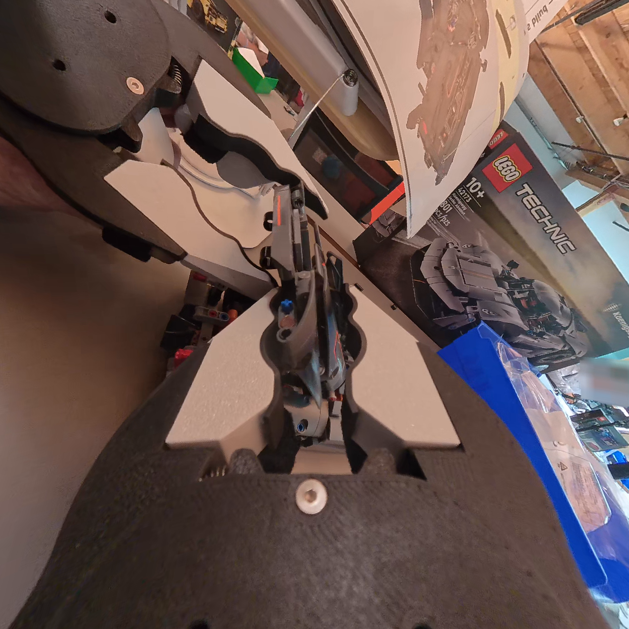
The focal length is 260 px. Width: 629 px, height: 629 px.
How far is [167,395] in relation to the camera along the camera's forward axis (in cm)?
7.3

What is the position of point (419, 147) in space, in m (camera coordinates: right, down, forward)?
(0.093, -0.147, 0.232)

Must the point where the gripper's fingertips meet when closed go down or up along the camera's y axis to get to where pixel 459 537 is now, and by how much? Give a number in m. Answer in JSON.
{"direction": "down", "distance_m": 0.052}

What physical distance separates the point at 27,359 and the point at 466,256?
481 millimetres

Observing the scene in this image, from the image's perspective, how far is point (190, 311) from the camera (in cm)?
17.6

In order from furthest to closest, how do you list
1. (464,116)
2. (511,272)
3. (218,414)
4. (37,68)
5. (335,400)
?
(511,272)
(464,116)
(335,400)
(37,68)
(218,414)

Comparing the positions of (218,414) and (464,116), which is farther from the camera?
(464,116)

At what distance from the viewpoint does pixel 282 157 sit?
0.510 ft

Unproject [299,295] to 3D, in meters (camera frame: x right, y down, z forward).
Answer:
(-0.006, -0.008, 0.107)

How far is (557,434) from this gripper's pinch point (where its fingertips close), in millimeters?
339

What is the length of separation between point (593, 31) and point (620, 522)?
6.125 m

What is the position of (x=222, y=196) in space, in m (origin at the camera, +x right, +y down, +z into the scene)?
(-0.110, -0.141, 0.317)

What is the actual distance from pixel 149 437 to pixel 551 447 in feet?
1.278

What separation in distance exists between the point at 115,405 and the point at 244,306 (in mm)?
96

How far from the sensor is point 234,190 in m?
0.339

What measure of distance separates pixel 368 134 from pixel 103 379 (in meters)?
0.270

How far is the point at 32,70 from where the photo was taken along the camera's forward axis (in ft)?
0.295

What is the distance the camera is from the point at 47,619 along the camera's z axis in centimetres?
3.9

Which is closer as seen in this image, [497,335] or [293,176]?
[293,176]

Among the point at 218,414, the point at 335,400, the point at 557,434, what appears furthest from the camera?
the point at 557,434

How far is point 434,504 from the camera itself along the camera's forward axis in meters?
0.049

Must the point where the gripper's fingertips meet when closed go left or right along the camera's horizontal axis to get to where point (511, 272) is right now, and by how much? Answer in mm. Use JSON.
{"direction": "right", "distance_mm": 297}

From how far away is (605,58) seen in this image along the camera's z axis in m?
3.632

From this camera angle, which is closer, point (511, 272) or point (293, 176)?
point (293, 176)

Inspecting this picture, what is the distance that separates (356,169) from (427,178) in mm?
899

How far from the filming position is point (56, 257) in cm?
17.4

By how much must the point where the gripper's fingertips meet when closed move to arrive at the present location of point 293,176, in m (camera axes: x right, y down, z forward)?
(-0.014, -0.070, 0.009)
